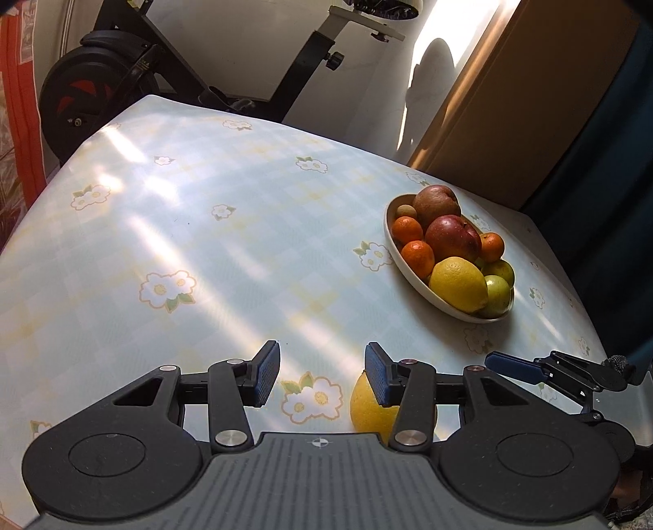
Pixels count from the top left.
the orange at (418, 255) grasp width: 1.4 in.
the beige oval bowl at (404, 199) vs the orange at (418, 255) closest: The orange.
the yellow-green round fruit at (456, 280) z distance from camera: 9.7 in.
